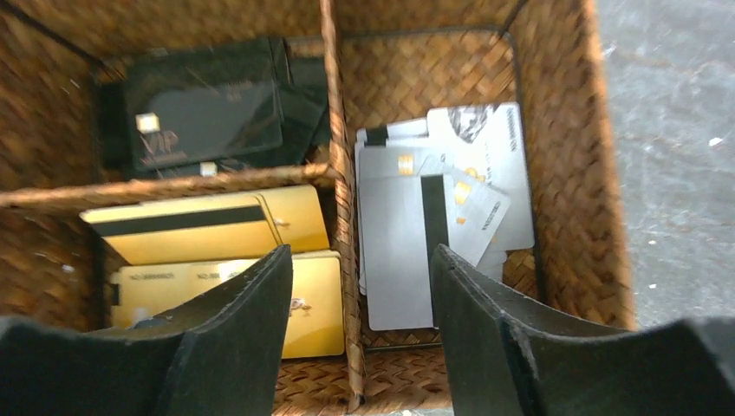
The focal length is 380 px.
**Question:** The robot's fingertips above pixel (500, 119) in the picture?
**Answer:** No.

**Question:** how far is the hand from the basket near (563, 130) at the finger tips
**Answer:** 0.118 meters.

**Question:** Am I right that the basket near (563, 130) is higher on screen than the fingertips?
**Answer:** Yes.

